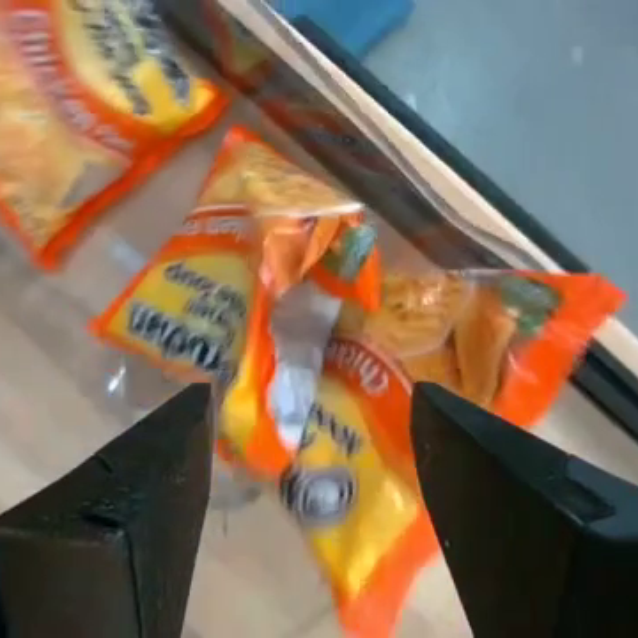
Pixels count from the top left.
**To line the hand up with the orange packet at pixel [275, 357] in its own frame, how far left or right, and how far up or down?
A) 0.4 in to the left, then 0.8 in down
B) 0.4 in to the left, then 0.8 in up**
A

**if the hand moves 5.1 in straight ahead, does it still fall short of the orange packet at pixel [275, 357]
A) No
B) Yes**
A

